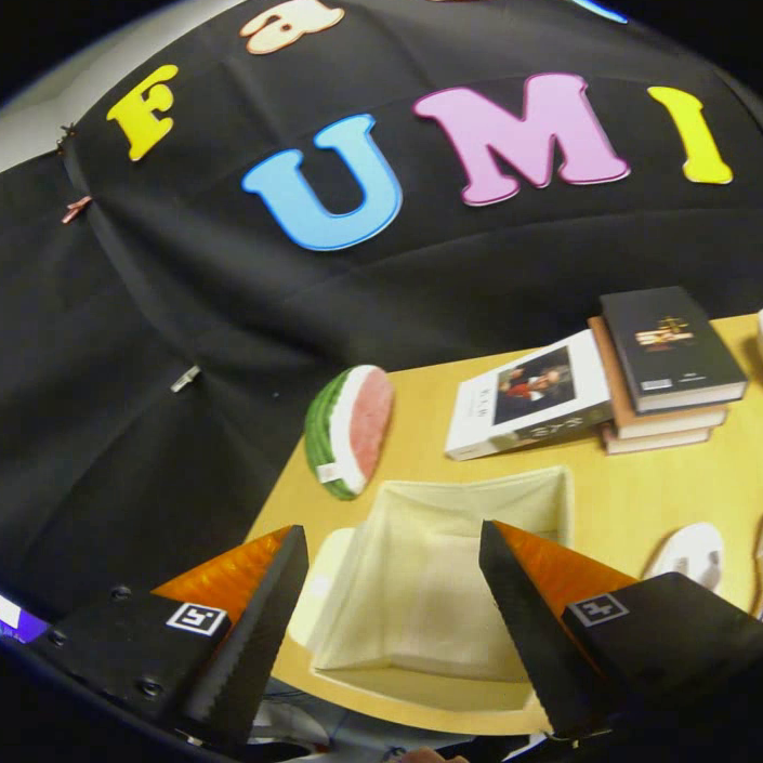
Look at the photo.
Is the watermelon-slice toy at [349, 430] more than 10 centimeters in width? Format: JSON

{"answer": true}

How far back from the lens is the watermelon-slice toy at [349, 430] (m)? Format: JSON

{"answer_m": 0.609}

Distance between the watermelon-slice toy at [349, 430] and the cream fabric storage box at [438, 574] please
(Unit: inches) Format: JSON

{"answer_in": 12.4}

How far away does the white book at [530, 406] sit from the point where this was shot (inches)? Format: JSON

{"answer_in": 19.2}

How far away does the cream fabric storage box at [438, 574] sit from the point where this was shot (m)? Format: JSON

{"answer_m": 0.402}

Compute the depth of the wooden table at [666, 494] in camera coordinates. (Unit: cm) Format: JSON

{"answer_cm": 34.9}

